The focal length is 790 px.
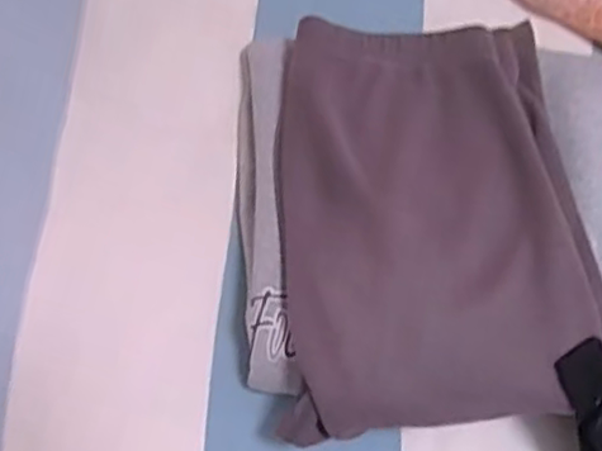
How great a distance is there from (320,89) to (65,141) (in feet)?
0.746

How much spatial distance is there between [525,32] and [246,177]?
0.265 m

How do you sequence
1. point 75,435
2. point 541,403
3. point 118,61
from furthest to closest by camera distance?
point 118,61, point 75,435, point 541,403

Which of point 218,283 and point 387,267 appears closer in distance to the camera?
point 387,267

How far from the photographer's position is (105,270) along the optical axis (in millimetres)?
635

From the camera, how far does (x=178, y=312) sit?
2.065 ft

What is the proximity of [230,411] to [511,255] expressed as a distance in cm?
24.6

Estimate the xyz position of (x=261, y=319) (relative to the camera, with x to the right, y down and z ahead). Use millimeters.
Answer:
(-28, 69, 581)

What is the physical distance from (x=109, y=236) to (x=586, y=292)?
0.370 metres

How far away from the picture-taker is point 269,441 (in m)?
0.609

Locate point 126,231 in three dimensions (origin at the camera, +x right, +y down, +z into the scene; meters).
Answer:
(-0.142, 0.005, 0.650)

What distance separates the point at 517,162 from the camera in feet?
1.902

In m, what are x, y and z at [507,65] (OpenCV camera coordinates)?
(0.166, -0.128, 0.627)

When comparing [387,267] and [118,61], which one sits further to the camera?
[118,61]

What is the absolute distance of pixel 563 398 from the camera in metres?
0.526

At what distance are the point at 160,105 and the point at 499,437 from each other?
39.7 centimetres

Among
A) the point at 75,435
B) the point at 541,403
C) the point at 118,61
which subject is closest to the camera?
the point at 541,403

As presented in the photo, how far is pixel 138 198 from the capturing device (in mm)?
664

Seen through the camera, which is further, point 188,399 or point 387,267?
point 188,399

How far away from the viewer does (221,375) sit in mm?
618

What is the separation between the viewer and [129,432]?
59.5 cm

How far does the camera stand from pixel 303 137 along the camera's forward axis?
603mm

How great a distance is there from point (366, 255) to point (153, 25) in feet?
1.024
